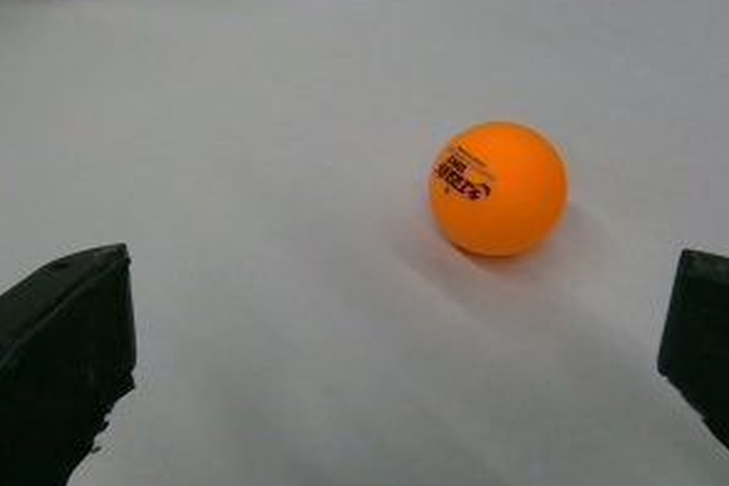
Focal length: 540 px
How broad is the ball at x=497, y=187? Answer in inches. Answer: About 1.5in across.
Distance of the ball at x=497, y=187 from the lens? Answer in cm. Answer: 14.4cm.
